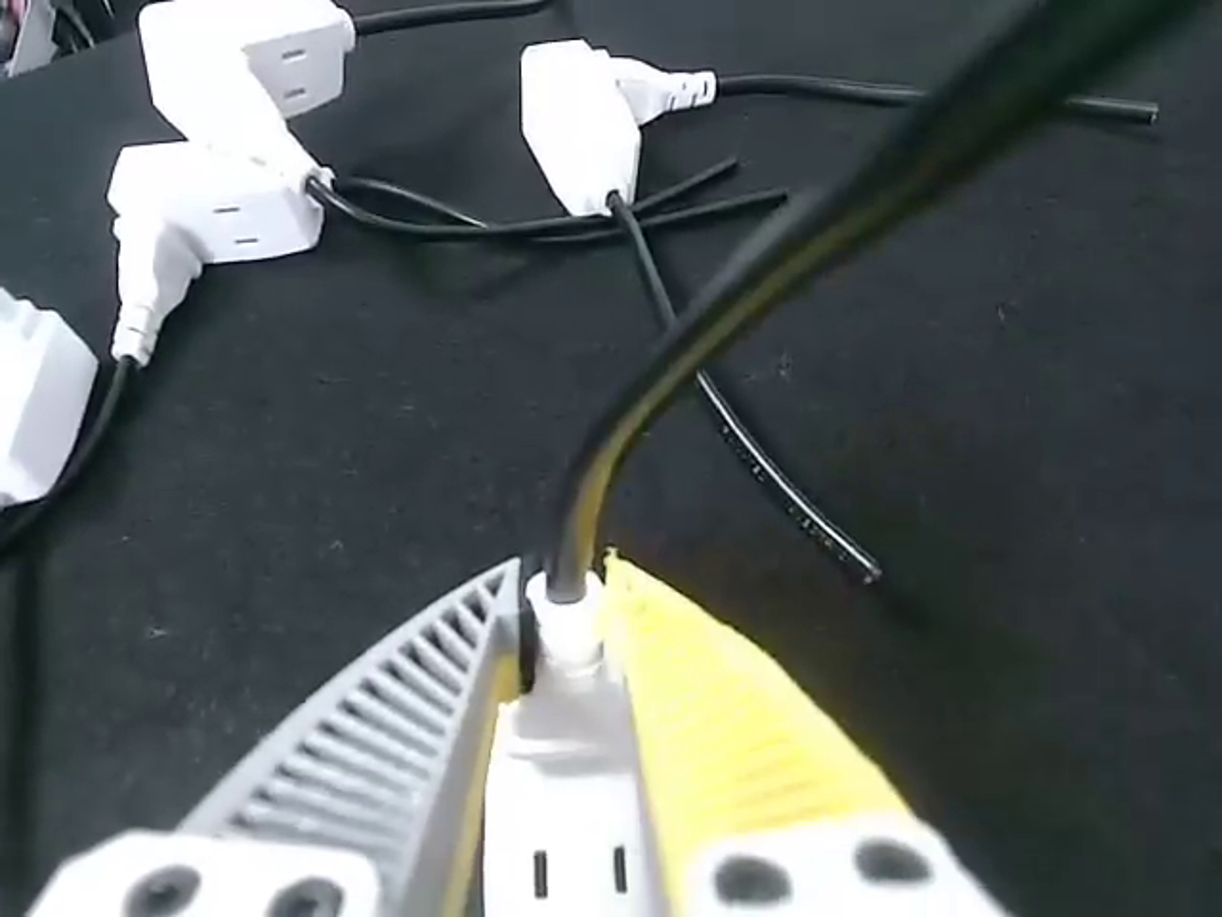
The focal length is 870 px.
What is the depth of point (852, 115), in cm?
27.1
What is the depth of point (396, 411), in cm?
21.5
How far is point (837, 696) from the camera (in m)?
0.165
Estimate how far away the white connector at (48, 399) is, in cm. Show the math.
True size: about 4.5 cm
Opposite edges: (48, 312), (48, 491)
Apparent size = 491 - 312 = 179 px
Depth = focal length * true size / apparent size = 870 * 4.5 / 179 = 21.9 cm
